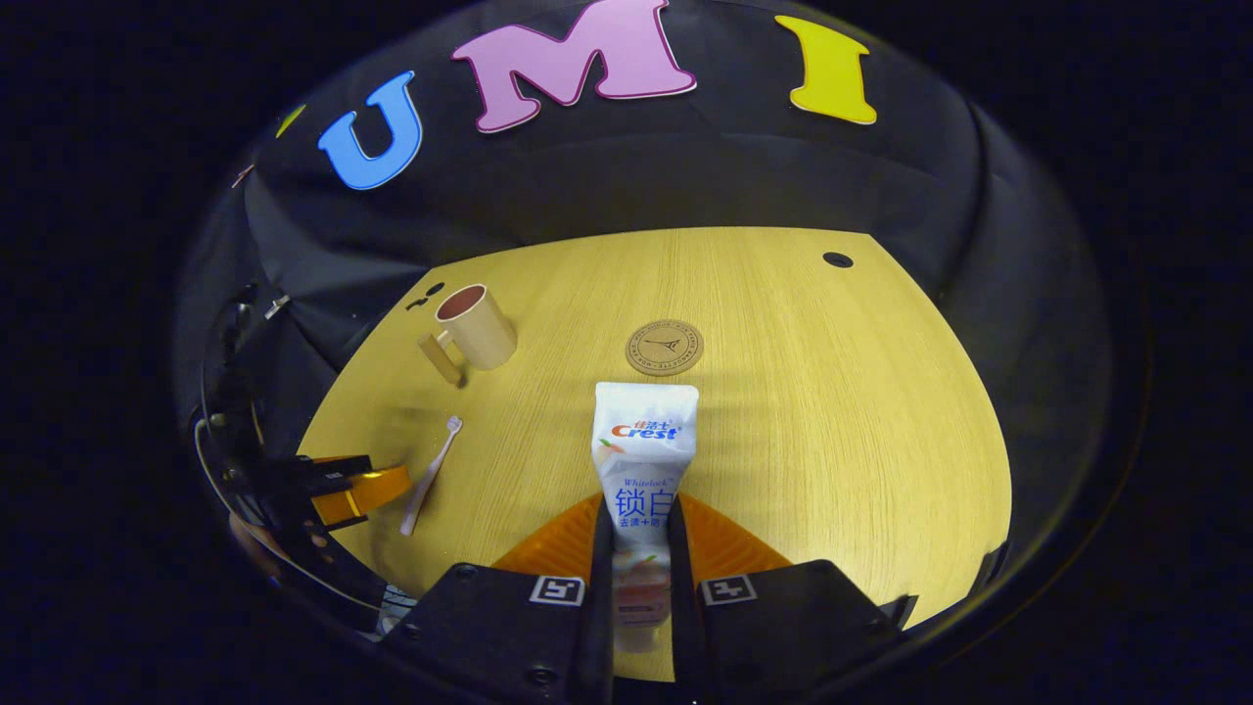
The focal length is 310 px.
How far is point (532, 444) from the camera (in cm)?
30.5
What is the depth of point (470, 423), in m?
0.34
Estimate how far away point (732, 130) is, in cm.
34.6
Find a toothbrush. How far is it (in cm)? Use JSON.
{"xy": [431, 477], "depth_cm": 28.5}
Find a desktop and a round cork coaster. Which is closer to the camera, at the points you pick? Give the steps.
Desktop: pixel (832, 411), depth ≈ 25.8 cm
Round cork coaster: pixel (665, 347), depth ≈ 36.4 cm
Depths: 25.8 < 36.4
Closer: desktop
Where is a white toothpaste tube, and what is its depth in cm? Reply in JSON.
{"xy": [641, 460], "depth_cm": 11.9}
